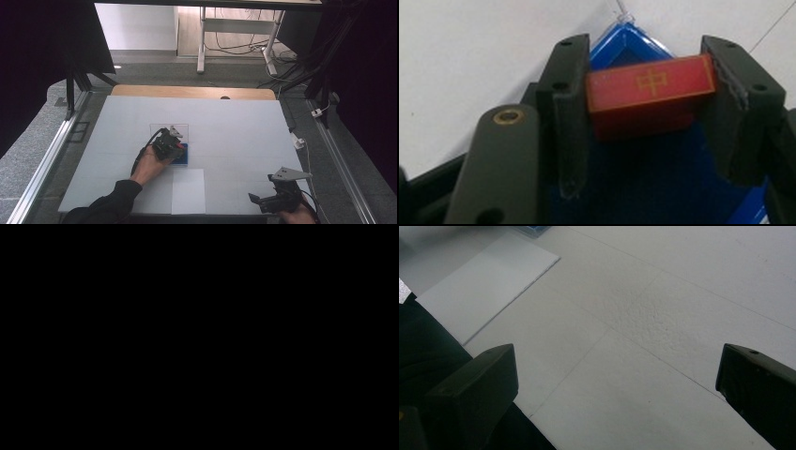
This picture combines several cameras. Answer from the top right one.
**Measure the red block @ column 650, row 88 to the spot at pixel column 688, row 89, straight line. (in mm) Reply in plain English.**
The actual distance between the red block @ column 650, row 88 and the spot at pixel column 688, row 89 is close to 9 mm.

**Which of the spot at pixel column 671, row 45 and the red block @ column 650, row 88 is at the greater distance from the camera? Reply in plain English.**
Given the spot at pixel column 671, row 45 and the red block @ column 650, row 88, the farther one from the lens is the spot at pixel column 671, row 45.

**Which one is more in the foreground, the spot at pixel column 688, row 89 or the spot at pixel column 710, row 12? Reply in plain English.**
Looking at the spot at pixel column 688, row 89 and the spot at pixel column 710, row 12, the camera sits closer to the spot at pixel column 688, row 89.

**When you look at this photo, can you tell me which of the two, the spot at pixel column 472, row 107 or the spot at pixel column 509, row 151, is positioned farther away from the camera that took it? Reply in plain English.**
Between the spot at pixel column 472, row 107 and the spot at pixel column 509, row 151, the one lying at greater depth is the spot at pixel column 472, row 107.

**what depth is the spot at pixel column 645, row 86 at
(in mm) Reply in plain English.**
The camera's distance to the spot at pixel column 645, row 86 comes out to 79 mm.

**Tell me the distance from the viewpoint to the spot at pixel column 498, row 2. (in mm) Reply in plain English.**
The camera sees the spot at pixel column 498, row 2 at a depth of 159 mm.

